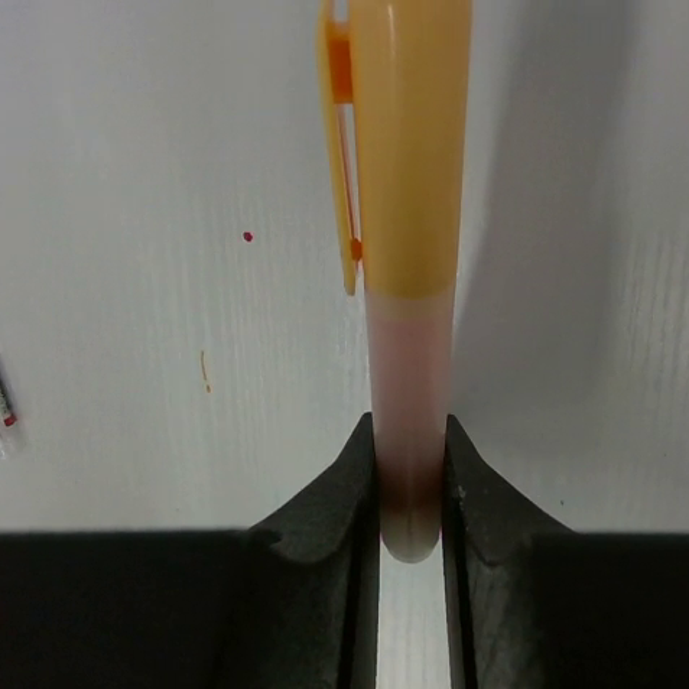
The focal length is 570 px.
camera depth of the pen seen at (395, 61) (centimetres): 7
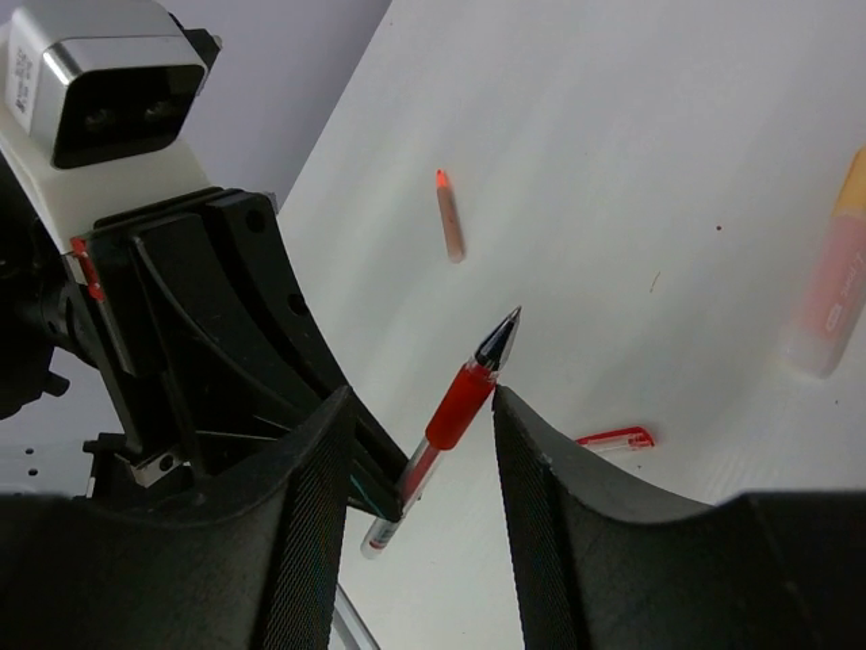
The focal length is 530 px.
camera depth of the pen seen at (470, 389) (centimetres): 14
